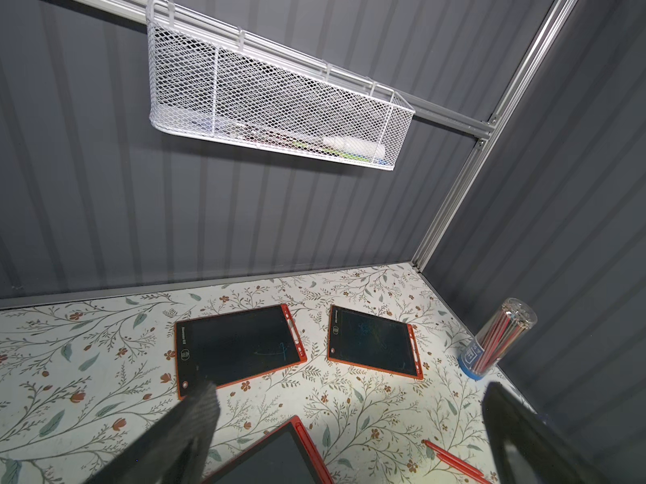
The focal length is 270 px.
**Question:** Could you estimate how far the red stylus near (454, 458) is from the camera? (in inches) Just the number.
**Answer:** 18.7

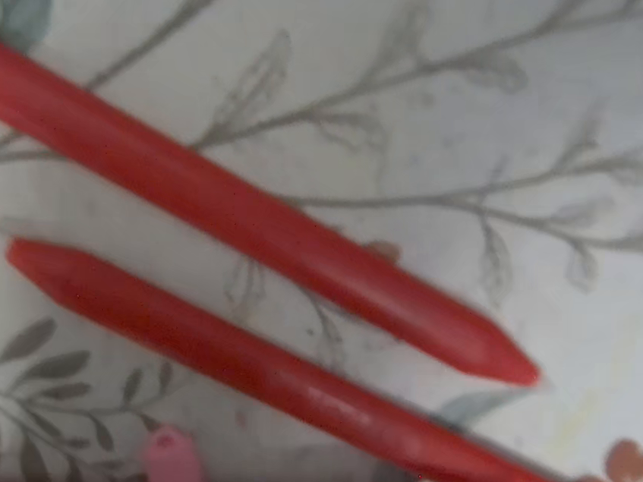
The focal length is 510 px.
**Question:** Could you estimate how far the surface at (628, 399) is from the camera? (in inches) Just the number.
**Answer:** 4.3

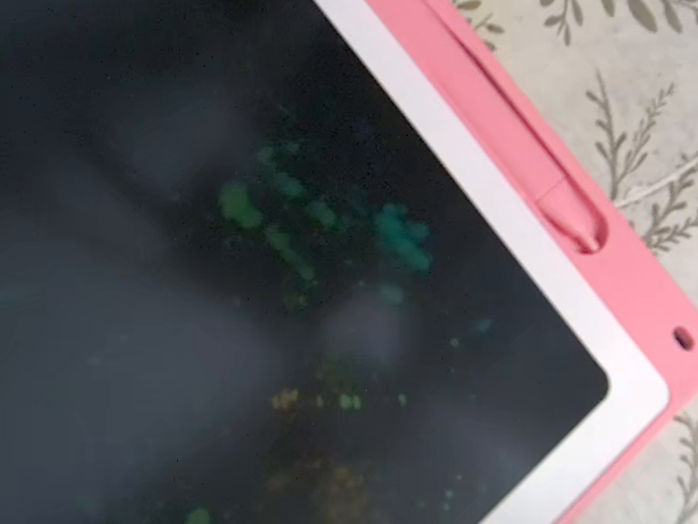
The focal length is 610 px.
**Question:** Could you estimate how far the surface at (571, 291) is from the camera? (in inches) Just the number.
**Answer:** 4.7

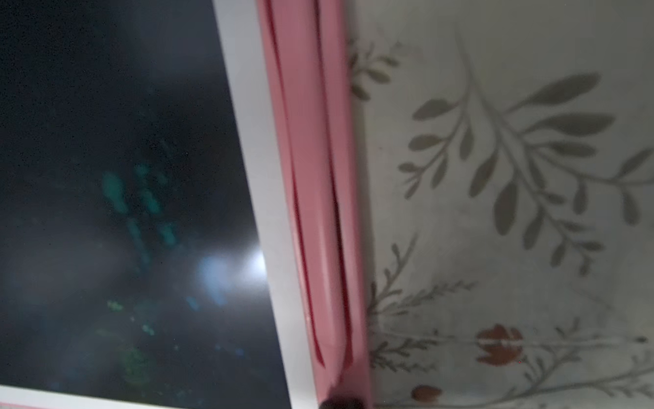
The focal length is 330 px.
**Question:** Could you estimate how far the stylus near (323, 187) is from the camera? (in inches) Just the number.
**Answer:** 2.9

